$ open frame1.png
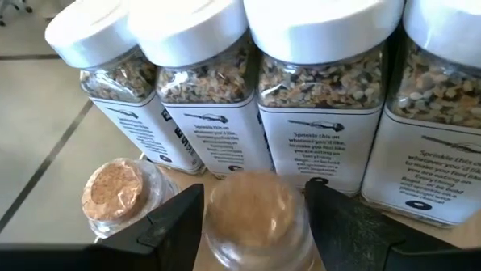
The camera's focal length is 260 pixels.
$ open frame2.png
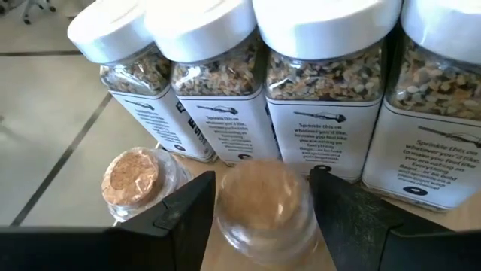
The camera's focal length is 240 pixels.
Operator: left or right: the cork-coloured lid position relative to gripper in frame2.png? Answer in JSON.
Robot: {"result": "left"}
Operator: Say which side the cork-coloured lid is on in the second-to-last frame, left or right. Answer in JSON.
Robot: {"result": "left"}
